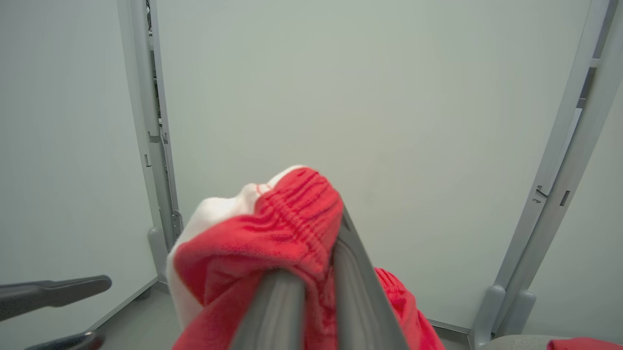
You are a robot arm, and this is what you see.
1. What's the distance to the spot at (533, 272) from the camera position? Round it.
The spot at (533, 272) sits about 50 centimetres away.
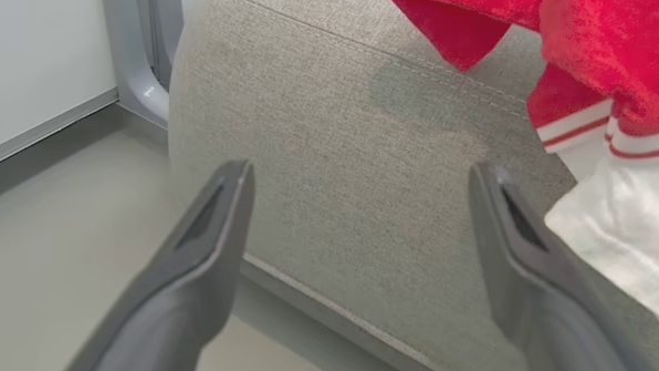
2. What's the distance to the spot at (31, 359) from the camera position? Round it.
The spot at (31, 359) sits about 46 centimetres away.
